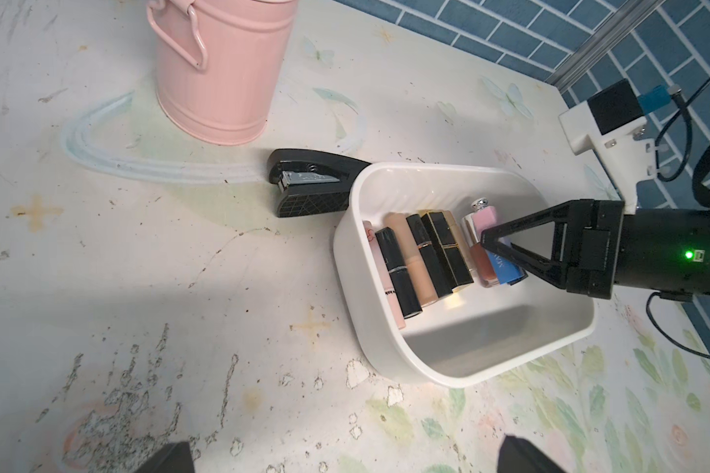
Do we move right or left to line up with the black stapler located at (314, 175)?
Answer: left
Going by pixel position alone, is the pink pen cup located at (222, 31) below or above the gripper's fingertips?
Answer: above
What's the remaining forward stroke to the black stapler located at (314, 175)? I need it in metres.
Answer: 0.218
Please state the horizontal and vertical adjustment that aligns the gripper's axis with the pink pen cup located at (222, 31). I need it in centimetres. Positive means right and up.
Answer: -7.4, 11.4
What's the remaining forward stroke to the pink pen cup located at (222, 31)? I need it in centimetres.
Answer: 17.5
